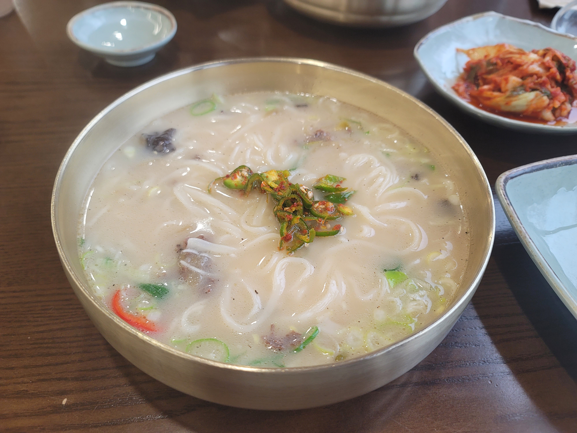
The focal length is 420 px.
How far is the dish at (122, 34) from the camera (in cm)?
38.6
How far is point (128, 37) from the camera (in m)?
0.372
